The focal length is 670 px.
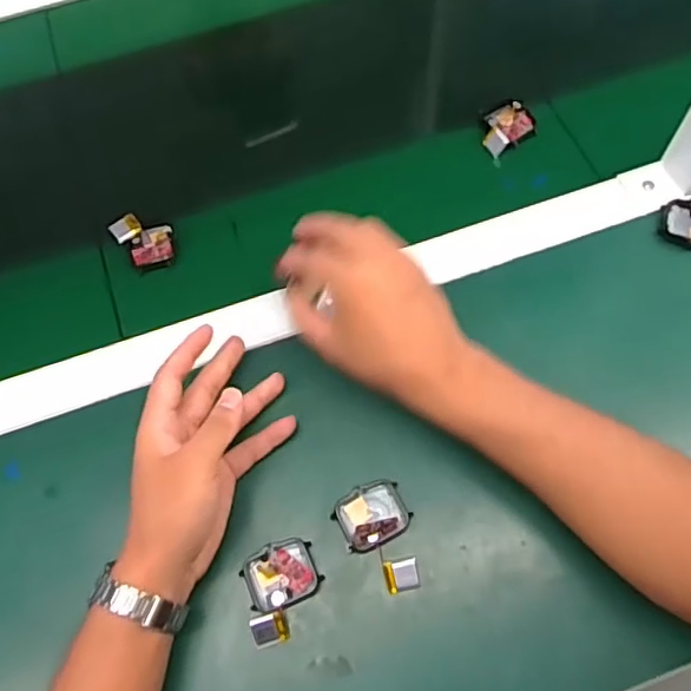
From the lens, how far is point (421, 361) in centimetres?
40.5

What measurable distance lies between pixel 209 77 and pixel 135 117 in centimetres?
14.8

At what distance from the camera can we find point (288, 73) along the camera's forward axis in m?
1.14

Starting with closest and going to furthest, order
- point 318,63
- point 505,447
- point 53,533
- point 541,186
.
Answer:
point 505,447 < point 53,533 < point 541,186 < point 318,63

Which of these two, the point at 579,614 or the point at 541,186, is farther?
the point at 541,186

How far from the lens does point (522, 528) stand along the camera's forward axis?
0.43m

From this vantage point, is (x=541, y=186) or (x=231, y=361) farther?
(x=541, y=186)

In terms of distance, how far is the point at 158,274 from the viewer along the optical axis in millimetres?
530

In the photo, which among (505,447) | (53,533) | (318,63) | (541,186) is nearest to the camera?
(505,447)

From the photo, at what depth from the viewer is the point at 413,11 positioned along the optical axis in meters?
1.09

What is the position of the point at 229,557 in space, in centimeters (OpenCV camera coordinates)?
(-7.5, 13.6, 43.1)

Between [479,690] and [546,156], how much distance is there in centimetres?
40.9

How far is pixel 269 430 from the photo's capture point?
45.9 cm

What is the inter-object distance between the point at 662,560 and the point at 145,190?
3.538ft

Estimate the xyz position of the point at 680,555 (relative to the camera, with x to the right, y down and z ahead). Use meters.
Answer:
(0.183, 0.115, 0.365)

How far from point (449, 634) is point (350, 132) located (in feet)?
3.20

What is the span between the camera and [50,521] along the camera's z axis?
17.91 inches

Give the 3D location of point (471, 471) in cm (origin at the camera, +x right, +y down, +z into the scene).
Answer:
(8.5, 8.5, 45.1)

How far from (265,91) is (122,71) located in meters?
0.24

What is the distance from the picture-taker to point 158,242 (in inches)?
21.01

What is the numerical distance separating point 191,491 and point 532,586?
8.64 inches

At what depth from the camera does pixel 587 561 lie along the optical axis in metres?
0.41
